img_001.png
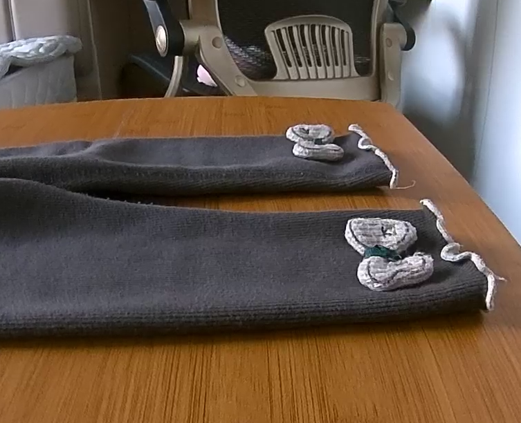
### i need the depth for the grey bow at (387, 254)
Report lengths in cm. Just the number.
23.3

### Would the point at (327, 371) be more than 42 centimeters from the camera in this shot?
No.

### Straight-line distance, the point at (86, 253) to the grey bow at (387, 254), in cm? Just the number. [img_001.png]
14.0

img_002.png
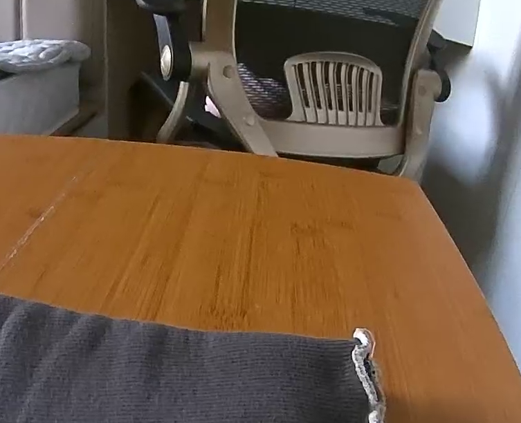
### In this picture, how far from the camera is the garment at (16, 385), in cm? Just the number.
15.3

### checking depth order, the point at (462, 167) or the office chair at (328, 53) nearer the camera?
office chair at (328, 53)

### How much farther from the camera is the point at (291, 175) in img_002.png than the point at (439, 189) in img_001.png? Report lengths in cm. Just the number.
5.7

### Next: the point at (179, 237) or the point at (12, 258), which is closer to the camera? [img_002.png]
point at (12, 258)

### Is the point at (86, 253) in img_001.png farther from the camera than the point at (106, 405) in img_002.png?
Yes.

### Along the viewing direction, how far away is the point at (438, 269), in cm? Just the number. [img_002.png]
29.9

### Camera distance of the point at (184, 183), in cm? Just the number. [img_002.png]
35.5

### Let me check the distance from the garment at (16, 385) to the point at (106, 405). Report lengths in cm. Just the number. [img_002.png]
3.3

